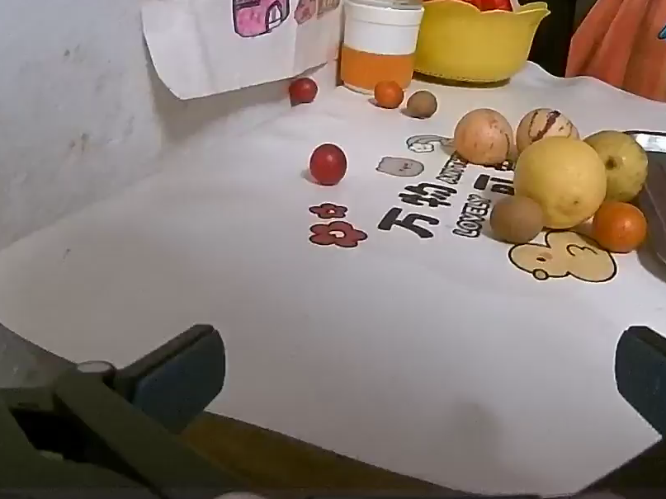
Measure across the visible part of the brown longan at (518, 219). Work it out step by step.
Real size ≈ 3.0 cm
Edge pixels: (489, 219), (542, 219)
Apparent size = 542 - 489 = 53 px
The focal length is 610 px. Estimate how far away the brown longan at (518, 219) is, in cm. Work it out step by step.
Depth = focal length * real size / apparent size = 610 * 3.0 / 53 = 34.5 cm
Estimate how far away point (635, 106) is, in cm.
73.8
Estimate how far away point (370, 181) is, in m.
0.409
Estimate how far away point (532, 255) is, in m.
0.332
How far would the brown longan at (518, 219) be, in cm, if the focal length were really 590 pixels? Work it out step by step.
Depth = focal length * real size / apparent size = 590 * 3.0 / 53 = 33.4 cm
